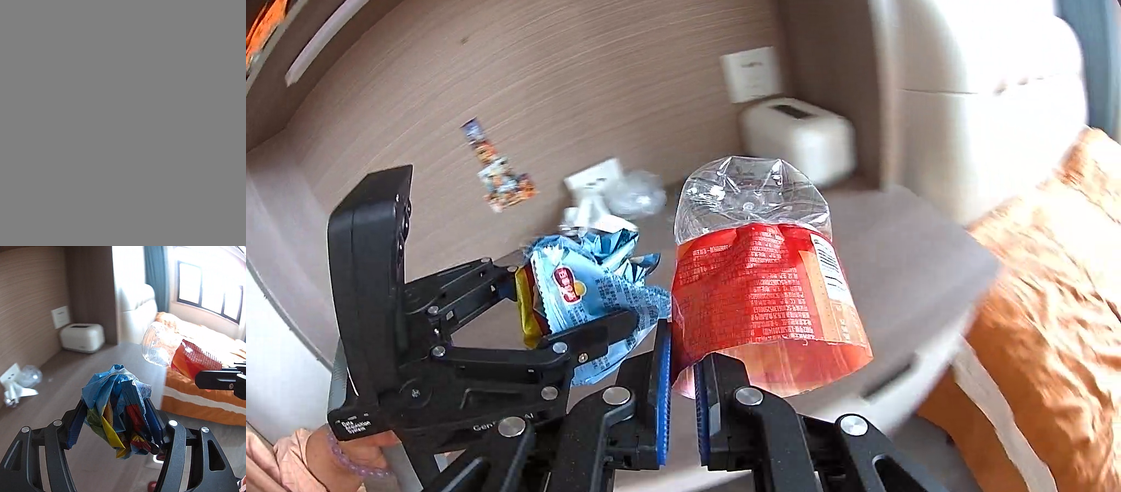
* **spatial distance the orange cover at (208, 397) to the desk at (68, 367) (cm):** 90
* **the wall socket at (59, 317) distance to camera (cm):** 40
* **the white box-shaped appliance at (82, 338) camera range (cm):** 39
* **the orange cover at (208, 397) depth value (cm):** 67
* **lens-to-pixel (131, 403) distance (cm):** 8
